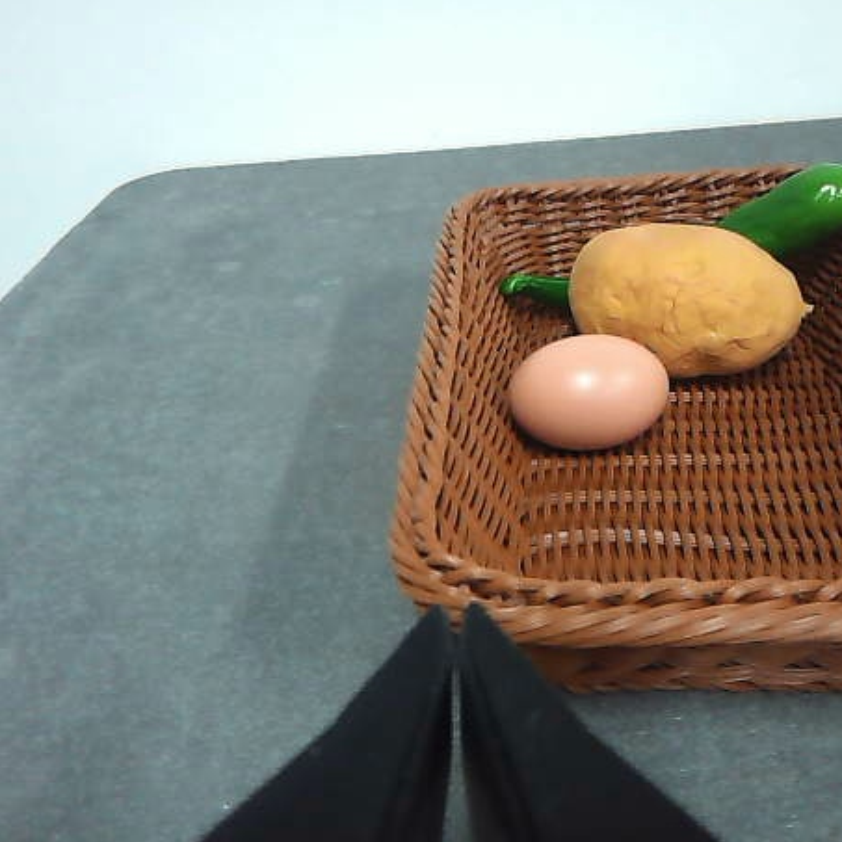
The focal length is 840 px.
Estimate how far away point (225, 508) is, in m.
0.33
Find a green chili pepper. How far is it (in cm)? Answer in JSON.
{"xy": [811, 207], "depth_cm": 36.3}
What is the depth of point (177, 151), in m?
0.69
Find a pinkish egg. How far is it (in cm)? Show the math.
Pixel: (588, 391)
Endpoints: (510, 393), (668, 393)
Apparent size = 668 − 510 = 158 px
True size ≈ 5.8 cm
Distance = focal length × true size ÷ apparent size = 840 × 5.8 ÷ 158 = 30.8 cm
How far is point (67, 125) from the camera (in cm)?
67.8
